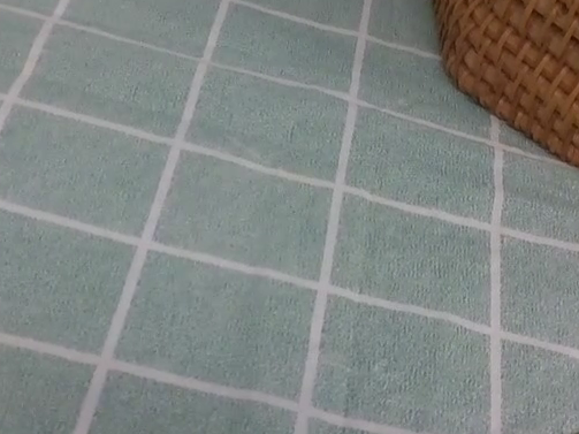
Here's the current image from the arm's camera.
How much more depth does the spot at column 178, row 63 have than the spot at column 314, row 265?
[a] 29 millimeters
[b] 11 millimeters
[c] 18 millimeters
[d] 49 millimeters

[d]

Range to the spot at column 213, row 267?
[a] 186 millimeters
[b] 262 millimeters

[b]

the depth at the spot at column 494, row 360?
[a] 41 millimeters
[b] 261 millimeters
[c] 141 millimeters
[d] 76 millimeters

[b]

Which is the more distant of the spot at column 111, row 355 and the spot at column 123, row 20?
[a] the spot at column 111, row 355
[b] the spot at column 123, row 20

[b]

Camera-to-spot at column 127, row 60 range?
[a] 315 millimeters
[b] 685 millimeters
[c] 145 millimeters

[a]

